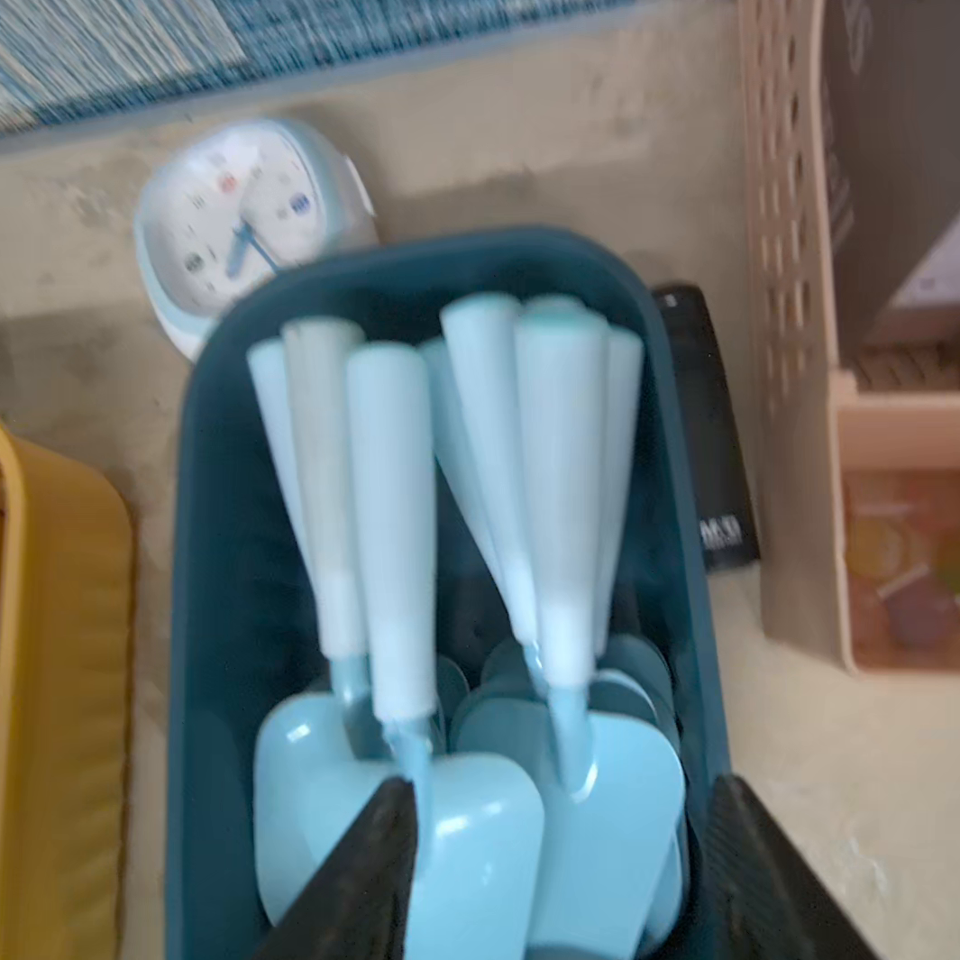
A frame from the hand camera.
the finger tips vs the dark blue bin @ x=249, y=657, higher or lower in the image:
Lower
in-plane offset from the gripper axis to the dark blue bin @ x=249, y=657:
Left: 0.113 metres, down: 0.061 metres
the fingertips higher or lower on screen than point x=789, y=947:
Higher
